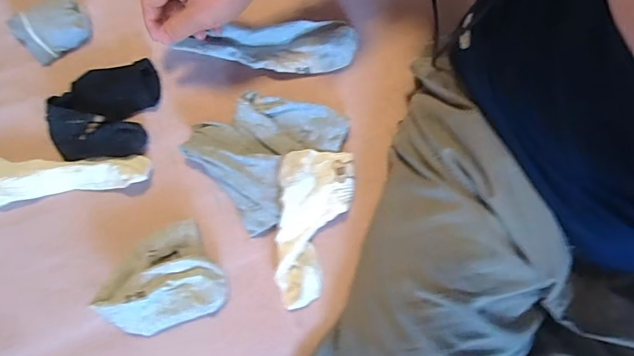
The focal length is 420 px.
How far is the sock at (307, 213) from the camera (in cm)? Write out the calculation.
Edge pixels: (315, 150), (304, 307)
Real size ~ 17.3 cm
Size in the image = sqrt((315 - 304)**2 + (307 - 150)**2) = 157 px
Depth = focal length * real size / size in the image = 420 * 17.3 / 157 = 46.3 cm
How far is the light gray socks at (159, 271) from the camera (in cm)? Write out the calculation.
Edge pixels: (93, 309), (204, 244)
Real size ~ 13.5 cm
Size in the image = sqrt((204 - 93)**2 + (309 - 244)**2) = 129 px
Depth = focal length * real size / size in the image = 420 * 13.5 / 129 = 44.0 cm
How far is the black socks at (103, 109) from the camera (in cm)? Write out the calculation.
Edge pixels: (46, 104), (159, 104)
Real size ~ 13.2 cm
Size in the image = 159 - 46 = 113 px
Depth = focal length * real size / size in the image = 420 * 13.2 / 113 = 49.1 cm
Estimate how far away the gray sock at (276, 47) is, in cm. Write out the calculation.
Edge pixels: (172, 47), (358, 47)
Real size ~ 22.7 cm
Size in the image = 358 - 172 = 186 px
Depth = focal length * real size / size in the image = 420 * 22.7 / 186 = 51.3 cm
